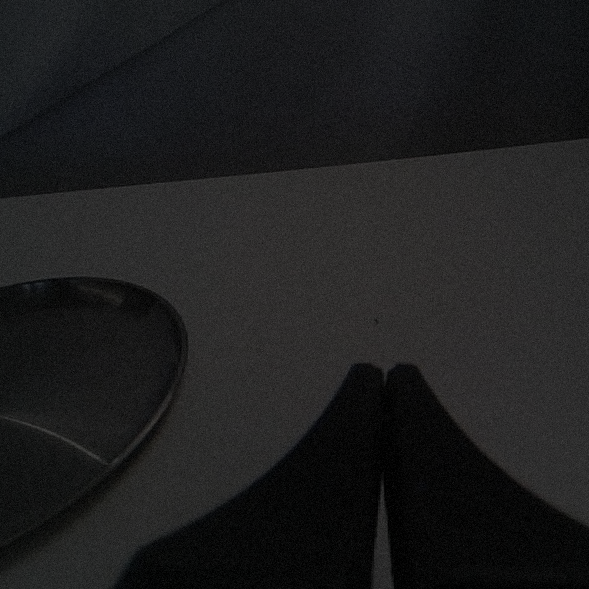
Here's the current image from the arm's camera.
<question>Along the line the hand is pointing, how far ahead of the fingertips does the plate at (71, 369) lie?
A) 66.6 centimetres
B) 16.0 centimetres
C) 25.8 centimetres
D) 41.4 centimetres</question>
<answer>C</answer>
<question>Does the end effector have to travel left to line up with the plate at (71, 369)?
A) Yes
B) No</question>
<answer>A</answer>
